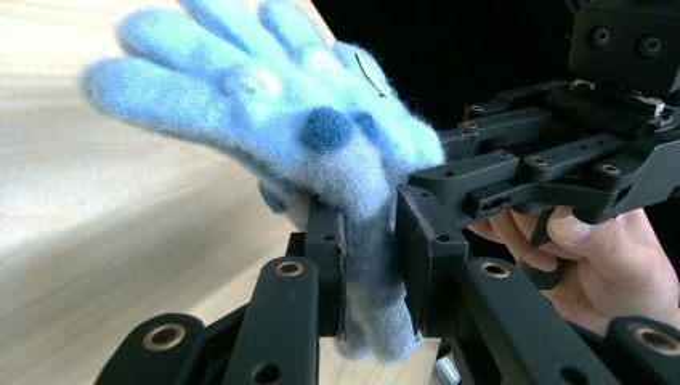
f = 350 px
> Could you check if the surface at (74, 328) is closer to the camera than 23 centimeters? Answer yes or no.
Yes.
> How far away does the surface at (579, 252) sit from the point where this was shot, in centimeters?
15.5
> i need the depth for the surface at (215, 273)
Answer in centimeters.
19.2
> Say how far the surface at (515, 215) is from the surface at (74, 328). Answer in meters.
0.198
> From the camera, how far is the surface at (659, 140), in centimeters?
12.7
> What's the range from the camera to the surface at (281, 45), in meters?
0.096
